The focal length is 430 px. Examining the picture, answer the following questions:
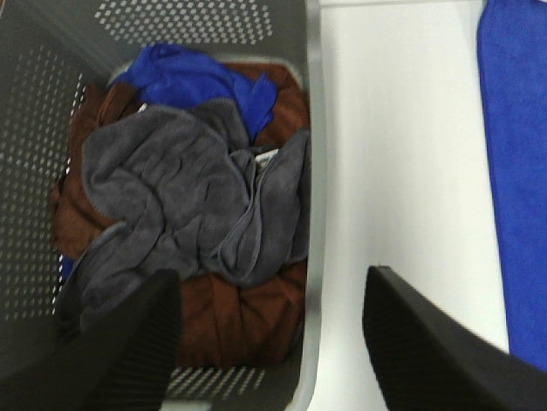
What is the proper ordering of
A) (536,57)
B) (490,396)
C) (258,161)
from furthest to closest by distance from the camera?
1. (536,57)
2. (258,161)
3. (490,396)

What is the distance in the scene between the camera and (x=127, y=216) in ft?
1.389

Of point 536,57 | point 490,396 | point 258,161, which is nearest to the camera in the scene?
point 490,396

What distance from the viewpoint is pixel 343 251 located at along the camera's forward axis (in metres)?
0.451

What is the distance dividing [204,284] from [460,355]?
35.4cm

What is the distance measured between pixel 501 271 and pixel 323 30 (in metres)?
0.322

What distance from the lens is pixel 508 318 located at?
1.388 ft

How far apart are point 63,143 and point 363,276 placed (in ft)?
1.091

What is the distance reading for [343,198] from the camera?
1.510ft

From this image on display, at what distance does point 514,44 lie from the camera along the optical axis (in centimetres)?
46.8

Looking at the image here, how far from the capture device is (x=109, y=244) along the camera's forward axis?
42.1cm

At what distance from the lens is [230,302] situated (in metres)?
0.404

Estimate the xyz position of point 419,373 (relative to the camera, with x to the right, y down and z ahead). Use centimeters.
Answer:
(2.8, 3.3, 8.6)

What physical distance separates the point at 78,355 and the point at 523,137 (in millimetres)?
484

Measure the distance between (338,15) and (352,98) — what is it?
104 mm

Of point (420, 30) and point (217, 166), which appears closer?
point (217, 166)

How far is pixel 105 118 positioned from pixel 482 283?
410 mm

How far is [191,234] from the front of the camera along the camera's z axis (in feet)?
1.366

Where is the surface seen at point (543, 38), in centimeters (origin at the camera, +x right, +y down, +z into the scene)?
(29.2, -18.1, 46.5)

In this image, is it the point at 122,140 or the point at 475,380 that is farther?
the point at 122,140

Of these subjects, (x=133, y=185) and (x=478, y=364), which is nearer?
(x=478, y=364)

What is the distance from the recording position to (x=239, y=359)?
0.400 meters

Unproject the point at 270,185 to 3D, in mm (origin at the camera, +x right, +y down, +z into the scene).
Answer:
(-3, -18, 389)
